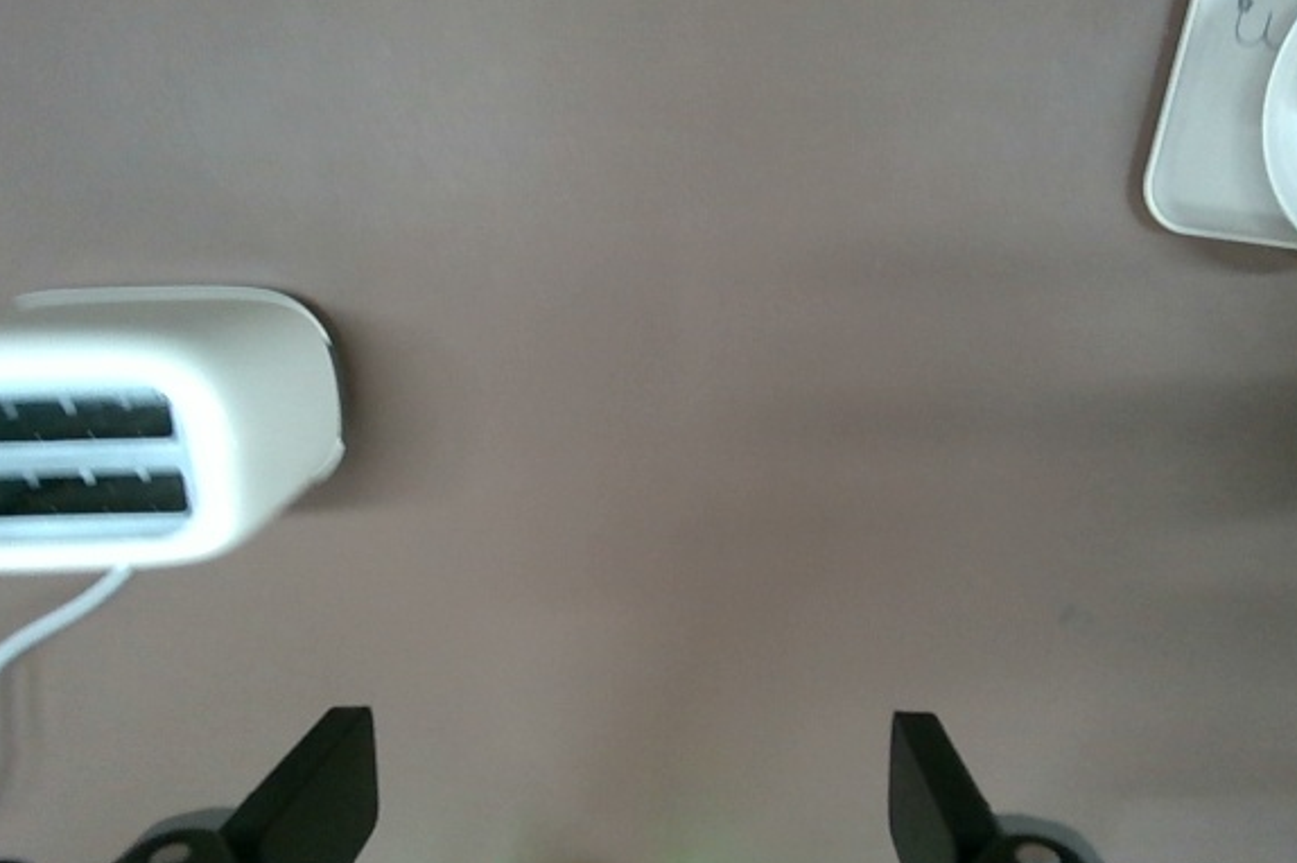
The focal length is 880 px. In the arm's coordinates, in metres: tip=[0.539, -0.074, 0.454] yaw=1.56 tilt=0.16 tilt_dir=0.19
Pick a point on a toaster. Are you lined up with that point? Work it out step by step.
Toaster: at (141, 457)
Where the gripper would land: (650, 362)
Error right in the picture: about -0.271 m
Error up in the picture: about -0.020 m
Picture right, in the arm's axes = (cos(yaw), sin(yaw)) = (cos(1.56), sin(1.56)) = (0.011, 1.000)
Picture up, in the arm's axes = (-sin(yaw), cos(yaw)) = (-1.000, 0.011)
Move = error right * picture right + error up * picture up = -0.271 * (0.011, 1.000) + (-0.020) * (-1.000, 0.011) = (0.017, -0.271) m
Goal = tip + move = (0.539, -0.074) + (0.017, -0.271) = (0.556, -0.345) m
Length of the move = sqrt(0.017^2 + (-0.271)^2) = 0.272 m
Lined up (within 0.02 m)? 0.272 >= 0.02, so no
